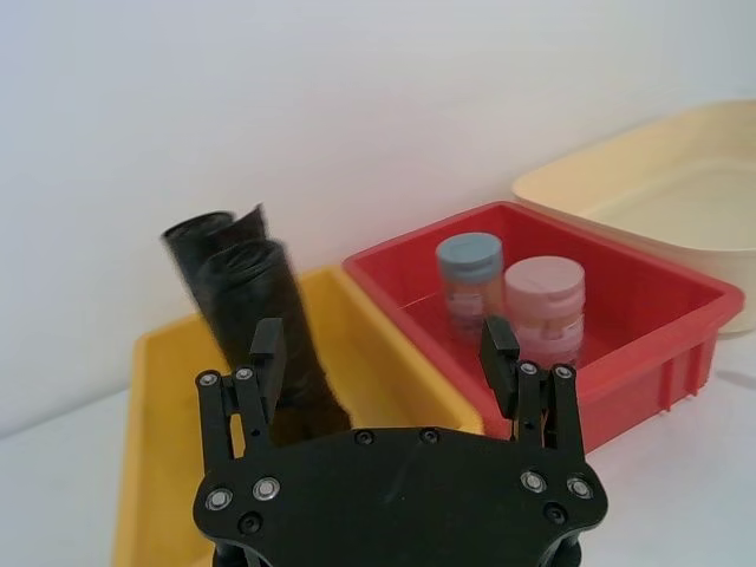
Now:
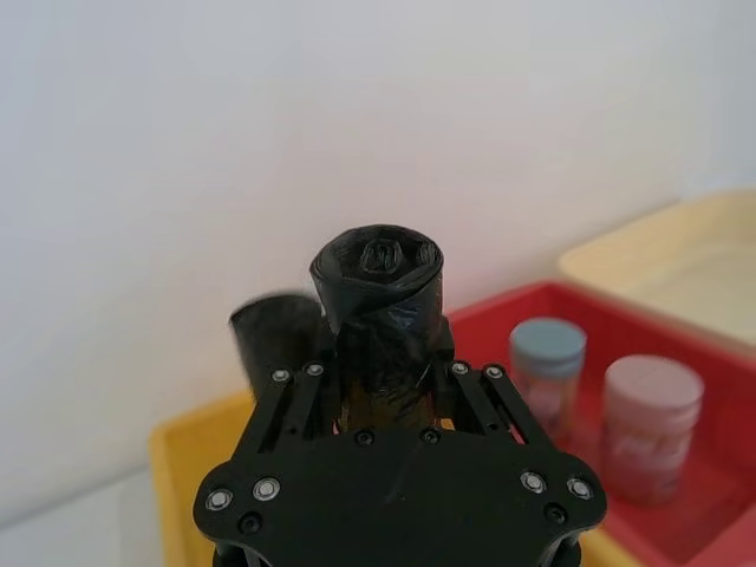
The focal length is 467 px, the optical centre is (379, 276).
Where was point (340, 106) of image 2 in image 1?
[234, 82]
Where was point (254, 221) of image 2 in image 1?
[175, 191]
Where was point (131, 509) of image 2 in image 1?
[106, 433]
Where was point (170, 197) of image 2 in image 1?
[97, 179]
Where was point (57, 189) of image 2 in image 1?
[0, 182]
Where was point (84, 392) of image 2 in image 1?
[61, 345]
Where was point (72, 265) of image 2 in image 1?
[27, 242]
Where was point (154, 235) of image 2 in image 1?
[90, 212]
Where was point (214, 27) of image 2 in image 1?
[103, 30]
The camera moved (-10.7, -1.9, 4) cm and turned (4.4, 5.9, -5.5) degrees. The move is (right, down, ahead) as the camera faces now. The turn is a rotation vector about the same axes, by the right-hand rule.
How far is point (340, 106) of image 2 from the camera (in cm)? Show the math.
Same point in image 1: (234, 82)
Lens distortion: small
With the camera's turn undone = (234, 82) rotated by (-4.4, -5.9, 5.5) degrees = (203, 102)
Disparity in x = 203 - 340 = -137 px
Pixels from centre = 203 - 379 = -176 px
Depth = (focal length * move right - pixels from centre * move ahead) / disparity = (467 * (-10.7) - (-176) * 4) / (-137) = (-4996.9 - (-704)) / (-137) = -4292.9 / (-137) = 31.3 cm
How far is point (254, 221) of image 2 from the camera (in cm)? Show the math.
Same point in image 1: (175, 191)
Lens distortion: small
With the camera's turn undone = (175, 191) rotated by (-4.4, -5.9, 5.5) degrees = (126, 202)
Disparity in x = 126 - 254 = -128 px
Pixels from centre = 126 - 379 = -253 px
Depth = (focal length * move right - pixels from centre * move ahead) / disparity = (467 * (-10.7) - (-253) * 4) / (-128) = (-4996.9 - (-1012)) / (-128) = -3984.9 / (-128) = 31.1 cm
